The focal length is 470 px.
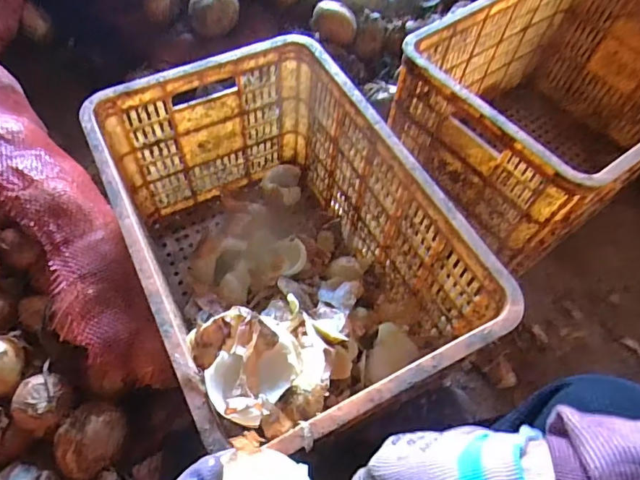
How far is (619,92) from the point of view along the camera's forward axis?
0.83 m

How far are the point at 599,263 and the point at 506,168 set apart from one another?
12.69 inches

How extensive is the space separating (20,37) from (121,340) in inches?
26.63

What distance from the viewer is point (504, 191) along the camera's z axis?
663mm

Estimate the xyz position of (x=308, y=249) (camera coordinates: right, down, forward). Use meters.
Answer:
(-0.019, 0.014, 0.739)

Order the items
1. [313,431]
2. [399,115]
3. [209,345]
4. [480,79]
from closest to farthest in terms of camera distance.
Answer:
[313,431] < [209,345] < [399,115] < [480,79]

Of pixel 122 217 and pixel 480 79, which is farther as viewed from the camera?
pixel 480 79

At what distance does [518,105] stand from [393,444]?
82.8cm

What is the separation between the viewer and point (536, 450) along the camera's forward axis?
25.2 centimetres

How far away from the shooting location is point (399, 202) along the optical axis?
0.60 meters

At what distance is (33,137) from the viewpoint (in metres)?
0.68

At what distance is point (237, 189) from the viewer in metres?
0.84

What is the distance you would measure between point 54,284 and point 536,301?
704 mm

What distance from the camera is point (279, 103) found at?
73.6 centimetres

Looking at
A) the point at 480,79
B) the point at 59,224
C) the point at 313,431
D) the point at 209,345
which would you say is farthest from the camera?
the point at 480,79

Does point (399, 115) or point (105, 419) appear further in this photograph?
point (399, 115)

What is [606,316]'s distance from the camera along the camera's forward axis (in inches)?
29.69

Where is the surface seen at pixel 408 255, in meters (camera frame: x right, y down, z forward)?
(0.119, 0.021, 0.645)

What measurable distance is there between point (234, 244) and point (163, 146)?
0.19 m

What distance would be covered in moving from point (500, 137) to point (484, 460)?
1.508ft

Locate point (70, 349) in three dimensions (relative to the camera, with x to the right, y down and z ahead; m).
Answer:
(-0.339, 0.149, 0.620)

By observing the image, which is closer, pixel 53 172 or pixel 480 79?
pixel 53 172

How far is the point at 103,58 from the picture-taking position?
981 mm
